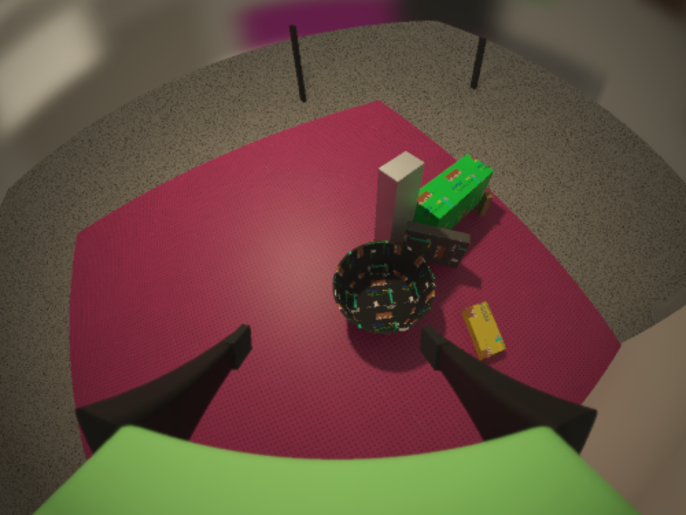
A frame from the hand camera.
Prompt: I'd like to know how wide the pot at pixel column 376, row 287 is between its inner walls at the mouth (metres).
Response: about 0.164 m

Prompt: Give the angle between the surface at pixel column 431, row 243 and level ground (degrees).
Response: about 90 degrees

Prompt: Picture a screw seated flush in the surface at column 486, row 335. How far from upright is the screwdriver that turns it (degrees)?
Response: about 0 degrees

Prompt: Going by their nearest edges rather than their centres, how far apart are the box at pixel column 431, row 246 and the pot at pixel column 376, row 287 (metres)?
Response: about 0.021 m

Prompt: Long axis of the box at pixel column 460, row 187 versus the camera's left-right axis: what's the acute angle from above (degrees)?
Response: about 40 degrees

